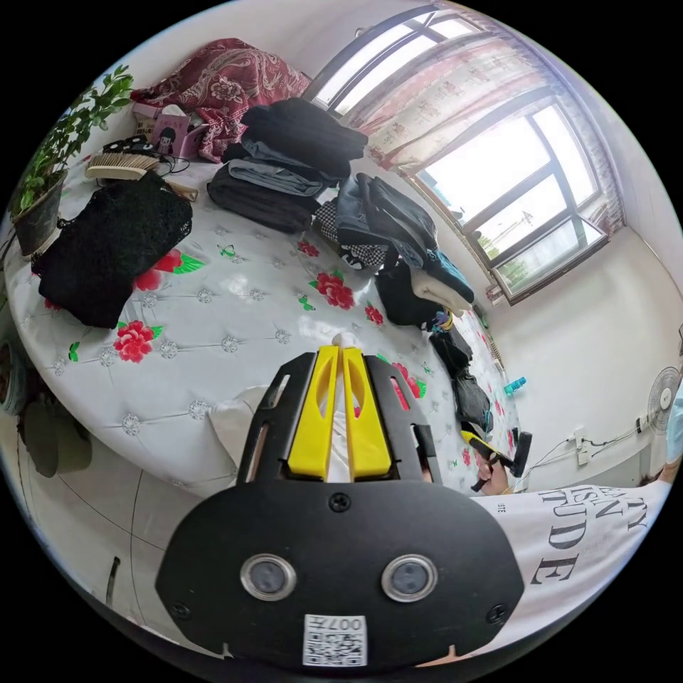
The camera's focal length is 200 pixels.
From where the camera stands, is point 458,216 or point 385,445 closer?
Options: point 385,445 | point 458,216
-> point 385,445
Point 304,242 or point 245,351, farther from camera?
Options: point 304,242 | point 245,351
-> point 304,242
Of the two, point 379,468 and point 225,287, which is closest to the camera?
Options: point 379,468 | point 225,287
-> point 379,468
